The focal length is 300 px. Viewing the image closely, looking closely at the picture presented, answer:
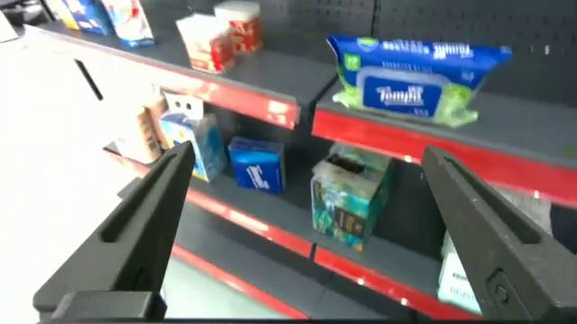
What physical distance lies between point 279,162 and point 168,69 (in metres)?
0.310

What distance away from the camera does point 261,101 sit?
466mm

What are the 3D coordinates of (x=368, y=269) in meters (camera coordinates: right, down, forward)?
(0.167, 0.218, 0.631)

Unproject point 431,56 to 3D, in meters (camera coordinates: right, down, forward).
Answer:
(0.159, -0.126, 0.332)

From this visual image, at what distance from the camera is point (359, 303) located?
89.0 cm

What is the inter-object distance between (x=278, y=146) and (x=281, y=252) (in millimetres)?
463

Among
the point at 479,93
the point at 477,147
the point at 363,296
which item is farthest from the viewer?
the point at 363,296

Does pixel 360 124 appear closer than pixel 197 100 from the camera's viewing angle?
Yes

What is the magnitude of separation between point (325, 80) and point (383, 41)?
5.63 inches

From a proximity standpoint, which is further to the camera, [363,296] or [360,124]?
[363,296]

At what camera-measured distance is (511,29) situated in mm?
494

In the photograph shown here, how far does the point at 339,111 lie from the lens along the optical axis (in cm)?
42.3

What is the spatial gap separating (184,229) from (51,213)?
80.6 cm

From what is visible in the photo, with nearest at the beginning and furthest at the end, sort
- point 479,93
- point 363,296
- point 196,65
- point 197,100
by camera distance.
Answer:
point 479,93, point 196,65, point 197,100, point 363,296

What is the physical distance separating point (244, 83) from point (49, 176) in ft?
5.166

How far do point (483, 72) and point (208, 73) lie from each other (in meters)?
0.407

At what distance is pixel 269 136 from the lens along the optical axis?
92.9 centimetres

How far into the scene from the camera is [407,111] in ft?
1.255

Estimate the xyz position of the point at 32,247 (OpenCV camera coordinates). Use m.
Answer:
(-1.143, 0.355, 1.303)

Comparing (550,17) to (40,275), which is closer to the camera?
(550,17)

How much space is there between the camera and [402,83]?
0.356m

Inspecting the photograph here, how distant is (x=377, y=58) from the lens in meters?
0.352

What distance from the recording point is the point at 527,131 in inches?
14.44
